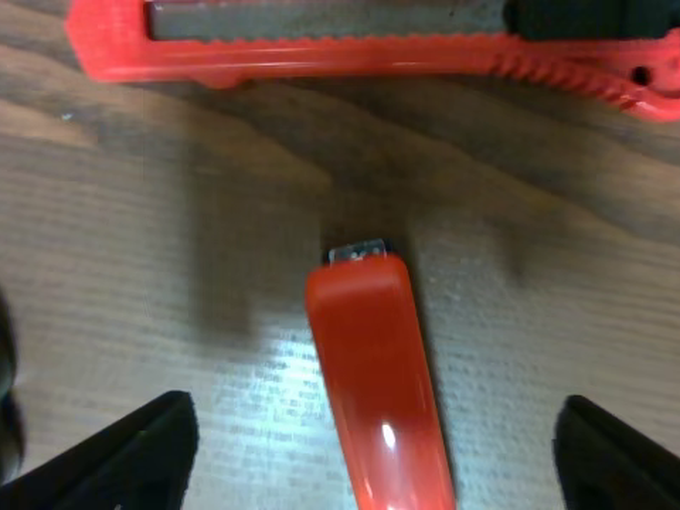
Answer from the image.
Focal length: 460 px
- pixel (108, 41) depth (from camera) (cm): 10.5
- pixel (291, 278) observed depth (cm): 12.3
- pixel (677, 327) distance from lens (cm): 12.0
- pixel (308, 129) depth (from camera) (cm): 11.5
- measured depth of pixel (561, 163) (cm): 11.2
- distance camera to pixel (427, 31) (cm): 10.2
